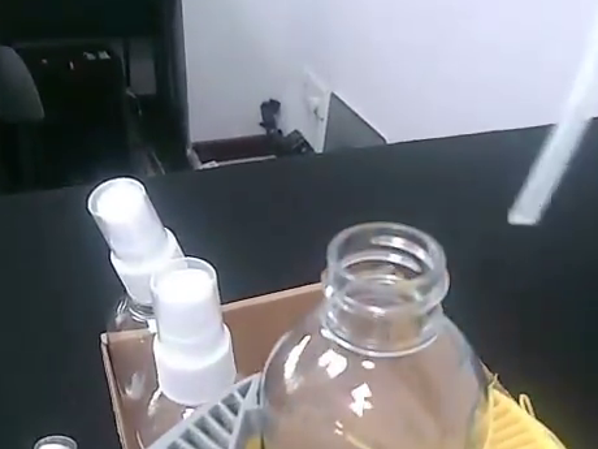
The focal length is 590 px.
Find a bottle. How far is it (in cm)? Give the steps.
Pixel: (193, 341)
Endpoints: (153, 351), (232, 359)
Size in the image = √((232 - 153)² + (359 - 351)²) = 79 px
True size ≈ 2.4 cm
Distance from the camera = focal length × true size / size in the image = 590 × 2.4 / 79 = 17.9 cm
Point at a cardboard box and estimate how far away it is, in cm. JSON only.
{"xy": [256, 322], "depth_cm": 31.6}
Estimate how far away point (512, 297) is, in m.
0.40
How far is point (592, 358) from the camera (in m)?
0.37
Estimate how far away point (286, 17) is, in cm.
155.4
